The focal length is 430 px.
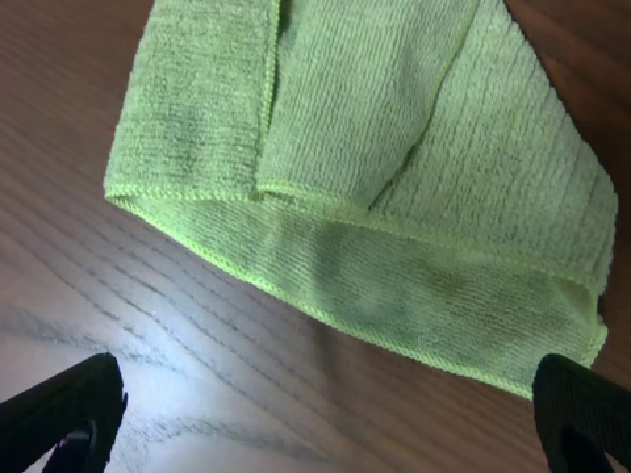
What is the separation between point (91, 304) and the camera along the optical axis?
198 millimetres

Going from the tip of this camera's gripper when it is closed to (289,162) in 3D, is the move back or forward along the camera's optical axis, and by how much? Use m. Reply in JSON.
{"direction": "forward", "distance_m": 0.059}

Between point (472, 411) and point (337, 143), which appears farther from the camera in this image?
point (472, 411)

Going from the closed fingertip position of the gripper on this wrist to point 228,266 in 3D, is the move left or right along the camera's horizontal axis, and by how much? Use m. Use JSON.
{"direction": "left", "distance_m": 0.038}

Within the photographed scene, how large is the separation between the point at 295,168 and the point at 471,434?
0.442ft

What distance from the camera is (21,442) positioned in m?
0.070

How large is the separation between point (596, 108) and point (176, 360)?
0.214 metres

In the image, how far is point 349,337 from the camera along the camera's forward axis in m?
0.186

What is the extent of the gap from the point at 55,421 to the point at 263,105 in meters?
0.139

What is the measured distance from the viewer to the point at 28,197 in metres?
0.202

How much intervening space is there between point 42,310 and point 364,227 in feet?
0.508

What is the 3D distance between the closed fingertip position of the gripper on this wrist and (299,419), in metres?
0.104

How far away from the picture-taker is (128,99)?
0.180 meters

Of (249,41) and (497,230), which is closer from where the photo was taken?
(497,230)

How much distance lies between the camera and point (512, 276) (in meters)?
0.179

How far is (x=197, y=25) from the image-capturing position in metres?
0.178

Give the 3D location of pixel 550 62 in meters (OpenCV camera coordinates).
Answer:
(0.101, -0.075, 0.180)

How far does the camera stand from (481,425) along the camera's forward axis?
18.1 cm

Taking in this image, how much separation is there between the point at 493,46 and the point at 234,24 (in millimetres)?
106

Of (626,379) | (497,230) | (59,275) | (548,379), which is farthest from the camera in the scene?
(59,275)

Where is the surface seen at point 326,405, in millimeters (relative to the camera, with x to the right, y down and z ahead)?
(5, 74, 187)

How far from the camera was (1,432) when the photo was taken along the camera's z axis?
66 millimetres

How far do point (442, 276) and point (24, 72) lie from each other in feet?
0.709

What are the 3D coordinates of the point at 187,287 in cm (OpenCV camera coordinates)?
(-5.8, 2.3, 19.4)

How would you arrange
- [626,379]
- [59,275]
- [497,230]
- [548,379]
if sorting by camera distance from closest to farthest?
[548,379], [497,230], [626,379], [59,275]

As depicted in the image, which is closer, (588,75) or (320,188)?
(320,188)

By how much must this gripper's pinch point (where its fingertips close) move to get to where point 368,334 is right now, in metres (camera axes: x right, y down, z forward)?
(0.021, 0.006, 0.082)
